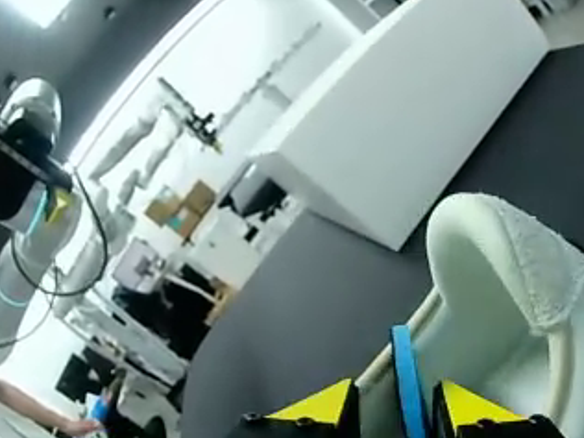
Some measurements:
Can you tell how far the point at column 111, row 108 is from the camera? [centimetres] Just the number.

439.6

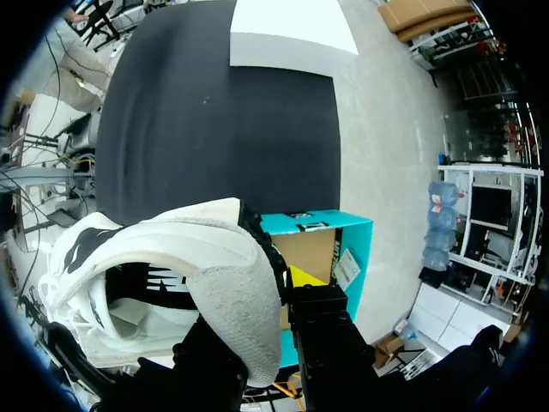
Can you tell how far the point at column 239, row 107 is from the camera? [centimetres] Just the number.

39.8

